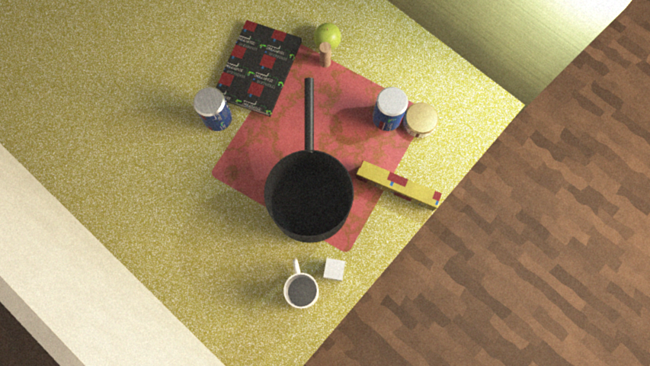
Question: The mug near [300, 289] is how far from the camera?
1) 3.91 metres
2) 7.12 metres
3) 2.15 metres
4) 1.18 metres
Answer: 4

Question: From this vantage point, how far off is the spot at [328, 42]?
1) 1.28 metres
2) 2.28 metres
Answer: 1

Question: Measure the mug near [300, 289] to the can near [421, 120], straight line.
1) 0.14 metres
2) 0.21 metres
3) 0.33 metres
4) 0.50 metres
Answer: 4

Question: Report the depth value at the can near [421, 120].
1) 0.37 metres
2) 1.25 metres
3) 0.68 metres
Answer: 2

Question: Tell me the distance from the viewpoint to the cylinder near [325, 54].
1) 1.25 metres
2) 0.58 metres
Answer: 1

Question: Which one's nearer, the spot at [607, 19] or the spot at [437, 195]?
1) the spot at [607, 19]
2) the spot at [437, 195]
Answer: 1

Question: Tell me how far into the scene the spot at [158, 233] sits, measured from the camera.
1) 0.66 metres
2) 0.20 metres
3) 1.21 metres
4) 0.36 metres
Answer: 3

